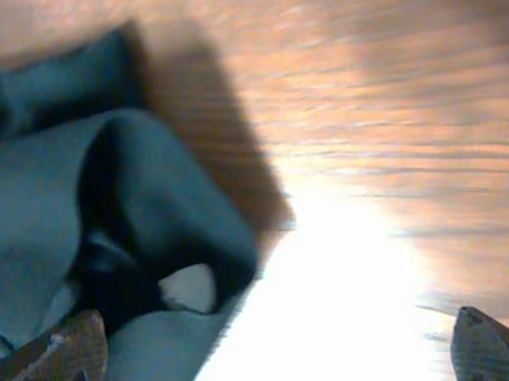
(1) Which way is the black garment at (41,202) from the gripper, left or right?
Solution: Left
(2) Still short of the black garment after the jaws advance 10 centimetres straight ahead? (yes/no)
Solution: No
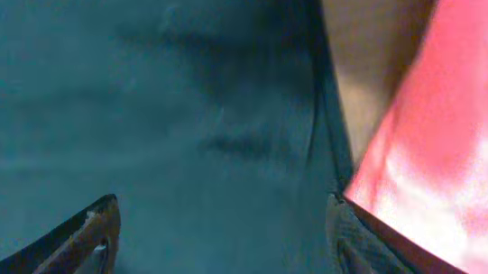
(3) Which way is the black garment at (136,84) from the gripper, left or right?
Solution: Left
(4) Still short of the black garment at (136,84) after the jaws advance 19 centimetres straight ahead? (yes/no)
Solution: No
